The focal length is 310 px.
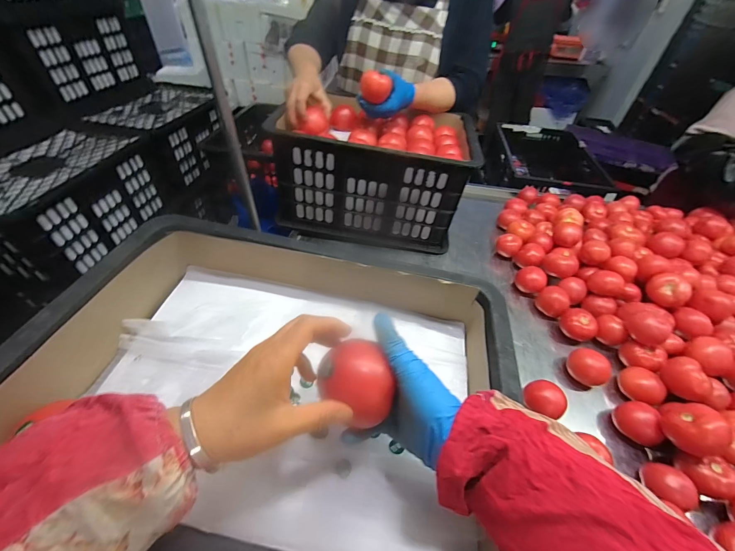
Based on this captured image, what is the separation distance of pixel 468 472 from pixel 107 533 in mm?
223

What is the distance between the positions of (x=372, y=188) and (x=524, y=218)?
1.528 feet

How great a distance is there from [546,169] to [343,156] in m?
1.411

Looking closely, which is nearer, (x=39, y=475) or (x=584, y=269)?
(x=39, y=475)

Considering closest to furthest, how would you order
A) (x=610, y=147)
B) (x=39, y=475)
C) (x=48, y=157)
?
(x=39, y=475) < (x=48, y=157) < (x=610, y=147)

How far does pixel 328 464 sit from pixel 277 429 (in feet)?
0.430

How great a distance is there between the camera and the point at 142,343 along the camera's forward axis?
0.391m

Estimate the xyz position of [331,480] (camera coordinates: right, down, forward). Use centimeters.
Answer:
(-3.6, 20.5, 31.1)

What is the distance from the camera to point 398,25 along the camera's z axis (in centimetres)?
78.7

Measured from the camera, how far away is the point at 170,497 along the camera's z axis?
184 millimetres

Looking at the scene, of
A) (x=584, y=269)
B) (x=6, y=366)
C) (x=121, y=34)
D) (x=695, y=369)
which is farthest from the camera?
(x=121, y=34)

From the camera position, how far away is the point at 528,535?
0.194 m

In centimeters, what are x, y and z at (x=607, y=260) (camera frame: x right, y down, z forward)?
(55.9, -3.4, 72.6)

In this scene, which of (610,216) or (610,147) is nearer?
(610,216)

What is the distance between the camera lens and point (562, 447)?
222 millimetres

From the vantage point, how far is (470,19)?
0.770 meters

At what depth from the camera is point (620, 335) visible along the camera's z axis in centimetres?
63.3

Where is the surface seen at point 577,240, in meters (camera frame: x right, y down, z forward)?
(0.528, -0.088, 0.783)

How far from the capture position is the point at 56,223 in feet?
2.487

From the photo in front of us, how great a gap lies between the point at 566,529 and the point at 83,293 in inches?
18.76

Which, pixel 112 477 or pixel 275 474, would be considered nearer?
pixel 112 477

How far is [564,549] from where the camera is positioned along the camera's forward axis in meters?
0.183

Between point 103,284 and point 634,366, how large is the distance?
2.871 feet
